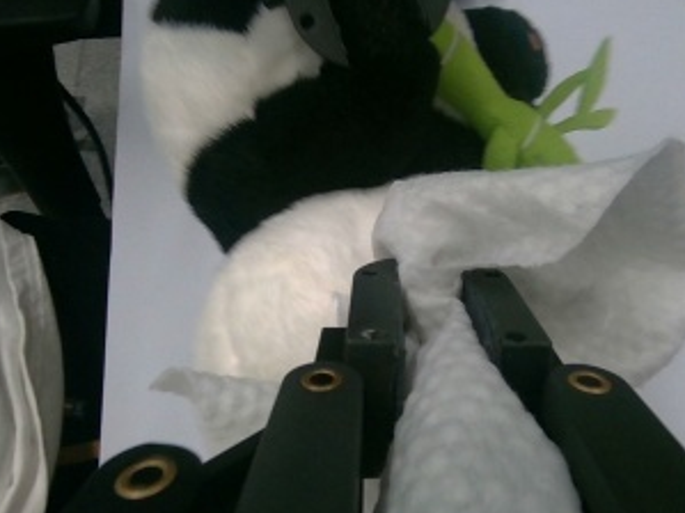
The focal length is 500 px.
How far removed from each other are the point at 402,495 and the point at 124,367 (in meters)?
0.24

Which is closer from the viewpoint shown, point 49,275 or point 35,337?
point 35,337

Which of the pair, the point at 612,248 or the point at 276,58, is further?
the point at 276,58

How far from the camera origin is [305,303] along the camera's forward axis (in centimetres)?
12.7

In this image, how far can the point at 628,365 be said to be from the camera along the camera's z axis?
0.13m

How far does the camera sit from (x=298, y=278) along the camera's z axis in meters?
0.13

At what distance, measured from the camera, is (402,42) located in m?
0.16

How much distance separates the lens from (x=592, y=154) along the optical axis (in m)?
0.30

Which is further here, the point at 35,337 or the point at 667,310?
the point at 35,337

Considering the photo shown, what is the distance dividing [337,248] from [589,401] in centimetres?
8.2

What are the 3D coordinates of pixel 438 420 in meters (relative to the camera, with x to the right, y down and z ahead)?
(0.013, 0.023, 0.068)

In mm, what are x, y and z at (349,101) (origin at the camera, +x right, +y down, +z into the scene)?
(2, -50, 163)

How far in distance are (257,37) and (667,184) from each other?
131 millimetres

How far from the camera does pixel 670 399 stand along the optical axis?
218 mm

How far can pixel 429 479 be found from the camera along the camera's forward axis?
59 millimetres

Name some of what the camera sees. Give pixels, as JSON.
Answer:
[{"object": "white wipe", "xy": [578, 253]}]

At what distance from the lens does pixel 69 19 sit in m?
0.40
